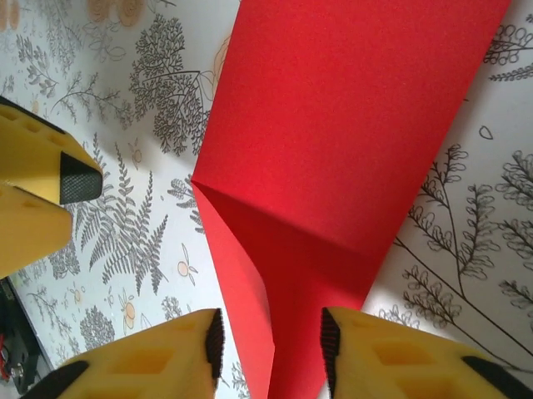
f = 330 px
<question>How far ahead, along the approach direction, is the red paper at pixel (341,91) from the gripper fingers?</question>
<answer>Roughly 0.047 m.</answer>
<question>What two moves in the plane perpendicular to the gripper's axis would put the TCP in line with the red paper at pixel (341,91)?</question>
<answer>Right by 0.024 m and up by 0.058 m.</answer>
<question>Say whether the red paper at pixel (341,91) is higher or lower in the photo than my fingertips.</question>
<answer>Higher.</answer>
